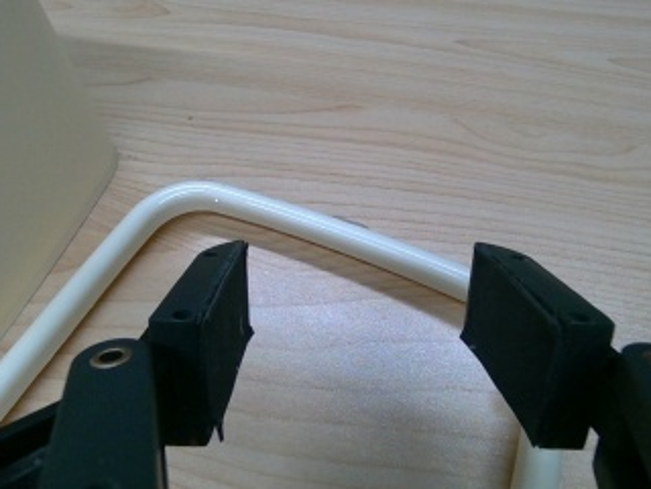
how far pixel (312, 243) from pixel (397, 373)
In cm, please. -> 5.9cm.
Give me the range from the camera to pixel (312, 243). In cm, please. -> 17.3cm.
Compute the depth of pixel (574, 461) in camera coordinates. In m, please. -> 0.118m.
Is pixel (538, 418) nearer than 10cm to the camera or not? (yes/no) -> Yes.
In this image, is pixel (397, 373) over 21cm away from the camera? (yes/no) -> No.
